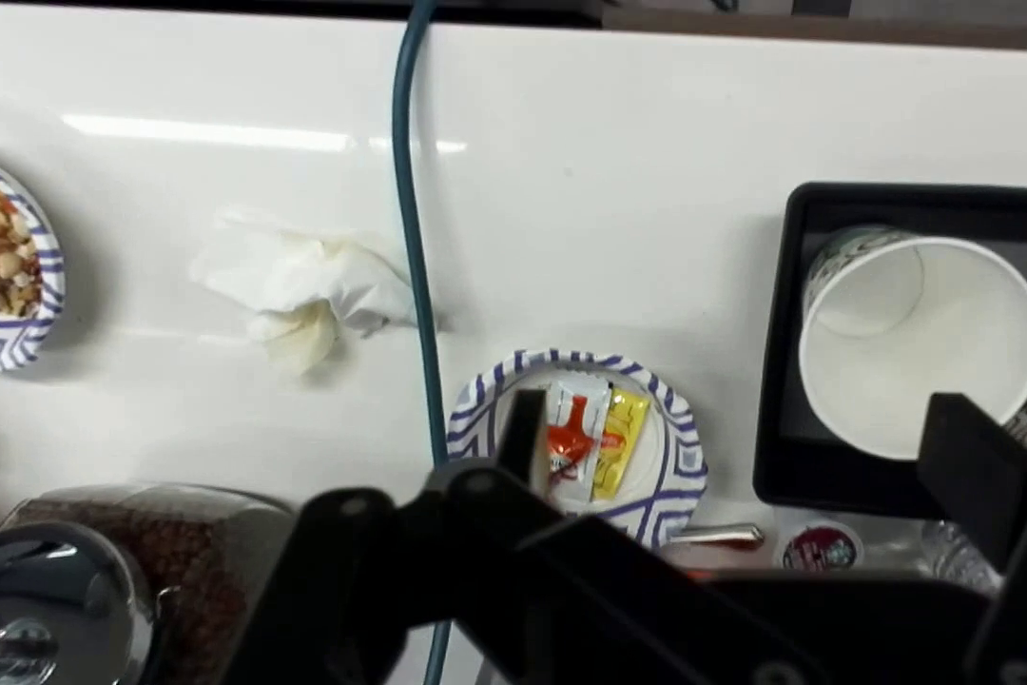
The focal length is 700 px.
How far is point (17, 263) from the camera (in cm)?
41.7
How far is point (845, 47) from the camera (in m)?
0.335
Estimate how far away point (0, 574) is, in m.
0.355
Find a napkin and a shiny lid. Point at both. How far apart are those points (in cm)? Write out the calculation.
Napkin: at (315, 282), depth ≈ 37.0 cm
Shiny lid: at (69, 600), depth ≈ 35.3 cm
Offset in the image plane ≈ 20.0 cm
Depth offset = 37.0 - 35.3 = 1.7 cm
Distance = √(offset in the image plane² + depth offset²) = √(20.0² + 1.7²) = 20.1 cm
